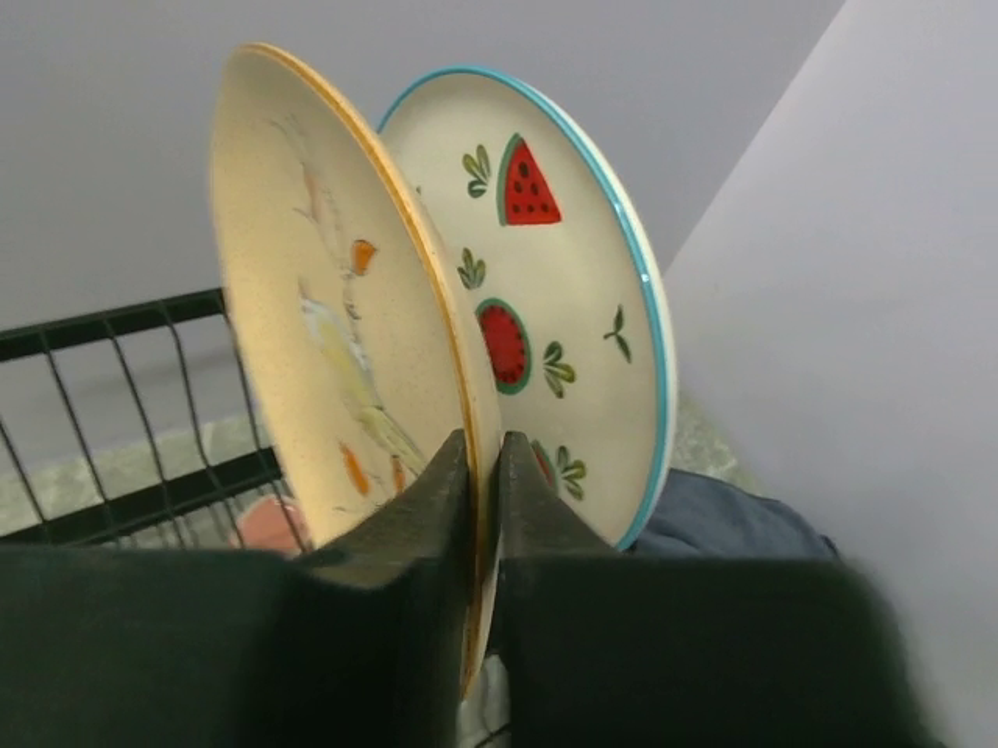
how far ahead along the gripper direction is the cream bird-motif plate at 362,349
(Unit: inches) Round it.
~2 in.
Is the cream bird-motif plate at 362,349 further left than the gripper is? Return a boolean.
True
